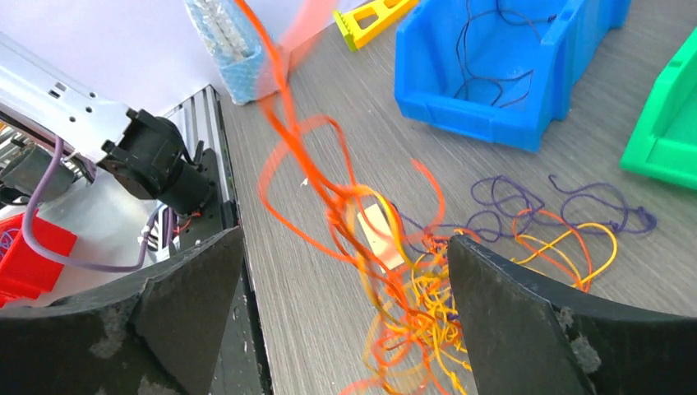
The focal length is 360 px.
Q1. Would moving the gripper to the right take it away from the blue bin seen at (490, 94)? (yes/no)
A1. No

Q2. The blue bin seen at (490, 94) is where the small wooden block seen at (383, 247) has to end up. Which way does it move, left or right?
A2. right

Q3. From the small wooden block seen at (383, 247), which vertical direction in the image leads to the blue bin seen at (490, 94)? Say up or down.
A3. up

